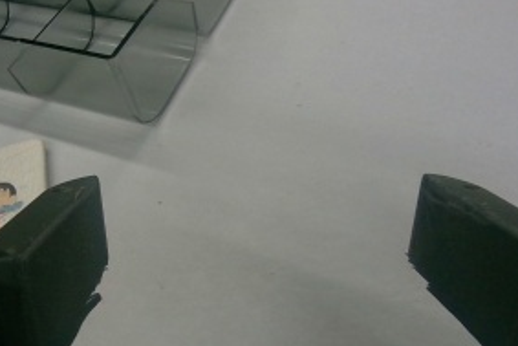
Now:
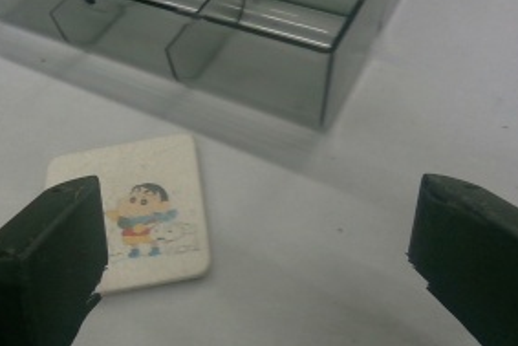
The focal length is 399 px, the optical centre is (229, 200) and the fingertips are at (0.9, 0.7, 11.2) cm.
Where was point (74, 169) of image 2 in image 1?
out of view
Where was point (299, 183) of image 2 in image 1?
[130, 169]
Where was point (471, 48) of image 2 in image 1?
[280, 45]
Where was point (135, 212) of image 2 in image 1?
out of view
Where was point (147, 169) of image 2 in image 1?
[0, 171]
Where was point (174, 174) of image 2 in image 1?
[23, 173]
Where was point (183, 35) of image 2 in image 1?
[22, 55]
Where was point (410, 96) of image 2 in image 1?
[228, 88]
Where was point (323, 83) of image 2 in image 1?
[117, 83]
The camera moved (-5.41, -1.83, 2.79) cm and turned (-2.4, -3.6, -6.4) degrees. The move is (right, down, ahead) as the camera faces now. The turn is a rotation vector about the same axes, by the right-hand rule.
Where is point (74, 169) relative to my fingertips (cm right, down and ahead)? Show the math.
Same point in image 1: out of view, so can't triangulate
Depth ≈ 14.8 cm
Right of the camera = (x - centre x) × depth / focal length = (74 - 229) × 14.8 / 399 = -5.7 cm
Down from the camera = (y - centre y) × depth / focal length = (169 - 200) × 14.8 / 399 = -1.1 cm
Offset = (right, down, depth) - fingertips = (-5.7, -1.1, 14.8) - (0.9, 0.7, 11.2) = (-6.6, -1.8, 3.6) cm
Would the fingertips close on that exact spot? no
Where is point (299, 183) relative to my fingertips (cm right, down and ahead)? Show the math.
Same point in image 1: (130, 169)
Lens distortion: small
Corrected for the turn = (130, 169) rotated by (2.4, 3.6, 6.4) degrees = (161, 143)
Disparity in x = 161 - 299 = -138 px
Pixels from centre = 161 - 229 = -68 px
Depth = (focal length × move right - pixels from centre × move ahead) / disparity = (399 × (-5.41) - (-68) × 2.79) / (-138) = (-2158.59 - (-189.72)) / (-138) = -1968.87 / (-138) = 14.3 cm
Right of the camera = (x - centre x) × depth / focal length = (299 - 229) × 14.3 / 399 = 2.5 cm
Down from the camera = (y - centre y) × depth / focal length = (183 - 200) × 14.3 / 399 = -0.6 cm
Offset = (right, down, depth) - fingertips = (2.5, -0.6, 14.3) - (0.9, 0.7, 11.2) = (1.6, -1.3, 3.1) cm
Would the fingertips close on that exact spot? no
